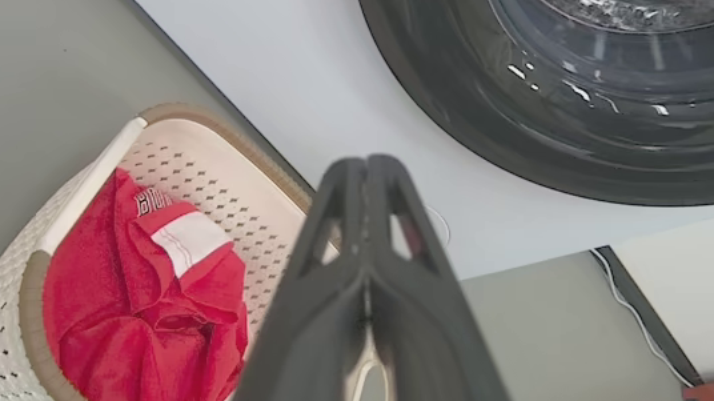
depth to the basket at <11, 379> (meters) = 0.403
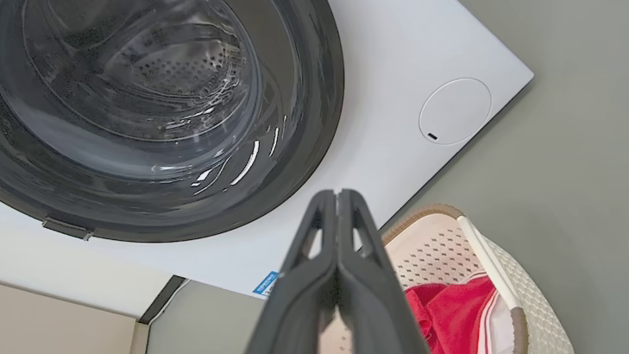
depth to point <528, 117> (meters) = 0.652
